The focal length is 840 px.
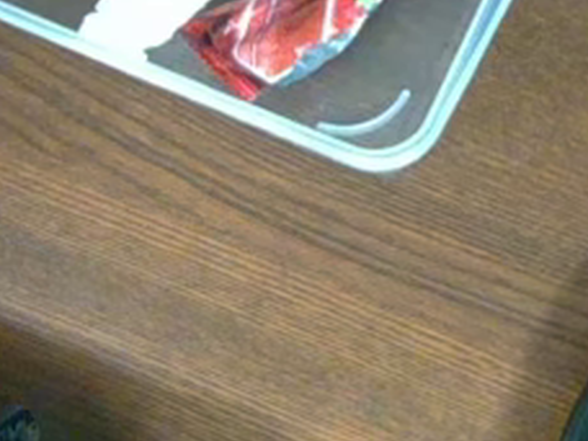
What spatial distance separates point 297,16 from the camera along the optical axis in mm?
298

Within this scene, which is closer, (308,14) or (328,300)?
(308,14)

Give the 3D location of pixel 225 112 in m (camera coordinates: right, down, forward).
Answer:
(-0.025, -0.042, 0.334)

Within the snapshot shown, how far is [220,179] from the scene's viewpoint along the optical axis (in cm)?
33.4

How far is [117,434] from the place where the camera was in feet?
1.084

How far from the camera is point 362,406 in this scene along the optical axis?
31.8 centimetres

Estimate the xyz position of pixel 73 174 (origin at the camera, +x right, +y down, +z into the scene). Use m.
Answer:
(-0.082, -0.019, 0.342)

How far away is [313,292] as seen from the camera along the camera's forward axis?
1.066 feet

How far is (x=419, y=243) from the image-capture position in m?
0.321

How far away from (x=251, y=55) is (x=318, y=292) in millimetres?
92

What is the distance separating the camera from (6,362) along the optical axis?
339 mm

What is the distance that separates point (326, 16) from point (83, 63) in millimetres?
106

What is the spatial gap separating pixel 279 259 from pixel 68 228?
0.081m

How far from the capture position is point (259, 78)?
30.3cm

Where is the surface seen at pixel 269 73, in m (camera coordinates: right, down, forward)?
(-0.008, -0.052, 0.301)

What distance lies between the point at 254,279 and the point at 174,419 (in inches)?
2.27

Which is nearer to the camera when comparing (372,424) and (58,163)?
(372,424)

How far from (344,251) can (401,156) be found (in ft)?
0.140

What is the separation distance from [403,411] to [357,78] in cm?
12.8

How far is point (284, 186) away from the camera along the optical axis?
330 millimetres

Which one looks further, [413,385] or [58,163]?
[58,163]
